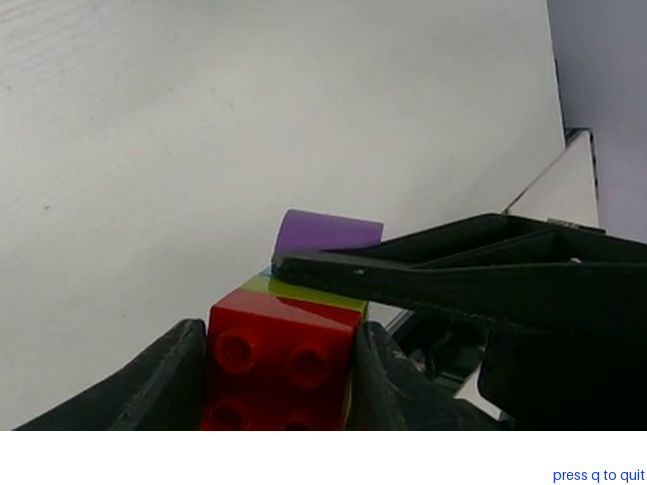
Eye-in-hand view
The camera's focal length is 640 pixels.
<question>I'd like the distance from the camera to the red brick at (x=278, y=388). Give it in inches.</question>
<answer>Approx. 5.5 inches.</answer>
